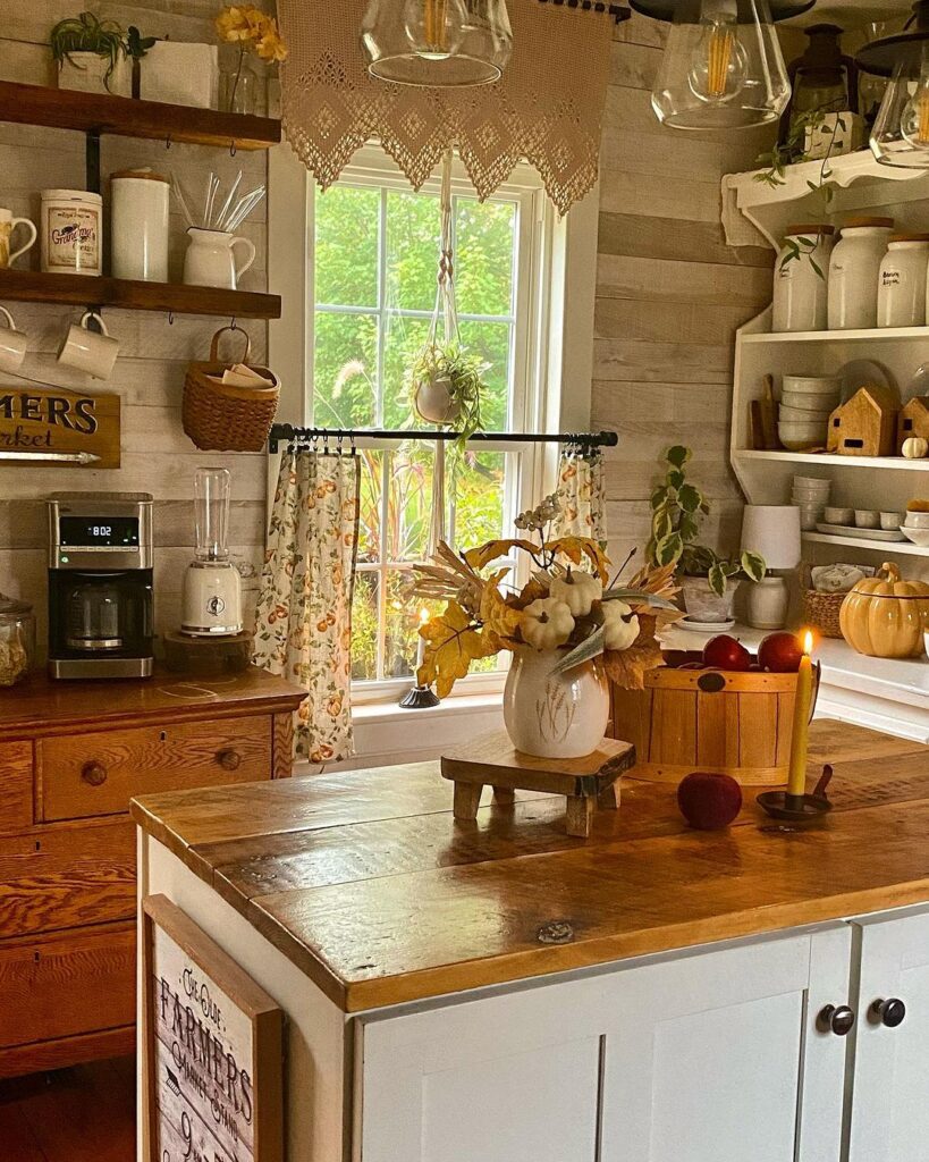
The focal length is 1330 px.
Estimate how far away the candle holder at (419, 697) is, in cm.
369.3
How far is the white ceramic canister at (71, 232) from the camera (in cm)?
302.3
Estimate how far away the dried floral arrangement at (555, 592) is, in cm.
185.4
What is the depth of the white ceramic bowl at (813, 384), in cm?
399.8
